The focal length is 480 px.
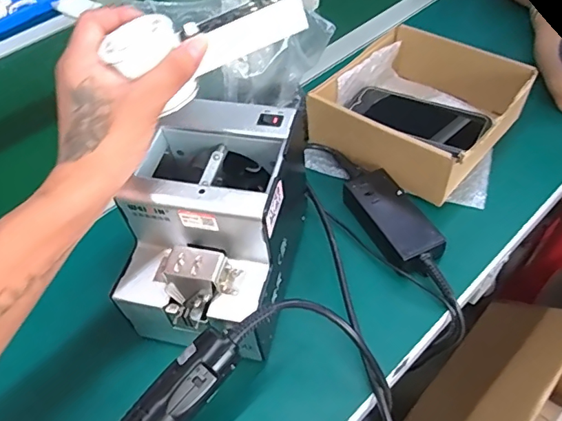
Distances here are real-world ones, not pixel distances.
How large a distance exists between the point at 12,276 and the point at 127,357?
16.9 cm

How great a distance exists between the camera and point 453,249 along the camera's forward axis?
1.616ft

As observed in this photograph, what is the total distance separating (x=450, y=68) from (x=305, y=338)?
41.5 cm

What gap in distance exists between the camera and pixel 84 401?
0.427 meters

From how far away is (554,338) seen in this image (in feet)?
2.498

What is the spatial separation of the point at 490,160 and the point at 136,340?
435 millimetres

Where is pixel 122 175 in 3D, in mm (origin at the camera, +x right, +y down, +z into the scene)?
(-111, -25, 337)

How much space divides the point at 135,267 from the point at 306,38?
1.102ft

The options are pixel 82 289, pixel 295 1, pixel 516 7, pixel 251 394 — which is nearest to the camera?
pixel 295 1

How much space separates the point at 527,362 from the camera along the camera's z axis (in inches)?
29.45

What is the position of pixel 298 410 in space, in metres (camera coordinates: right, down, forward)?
(0.015, 0.166, 0.401)

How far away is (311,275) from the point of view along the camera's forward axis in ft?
1.605

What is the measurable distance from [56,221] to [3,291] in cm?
5.4

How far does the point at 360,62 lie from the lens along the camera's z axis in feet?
1.989

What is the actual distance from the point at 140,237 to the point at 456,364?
0.648 meters

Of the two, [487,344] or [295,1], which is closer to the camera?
[295,1]

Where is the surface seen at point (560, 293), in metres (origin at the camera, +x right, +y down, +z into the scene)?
(0.683, 0.203, 1.180)

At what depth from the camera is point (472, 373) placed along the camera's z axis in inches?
31.46

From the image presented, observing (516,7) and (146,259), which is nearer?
(146,259)

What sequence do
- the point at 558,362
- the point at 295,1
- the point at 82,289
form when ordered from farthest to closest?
the point at 558,362, the point at 82,289, the point at 295,1

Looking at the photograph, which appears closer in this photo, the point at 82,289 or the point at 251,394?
the point at 251,394

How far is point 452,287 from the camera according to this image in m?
0.463

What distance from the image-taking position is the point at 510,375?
748 mm
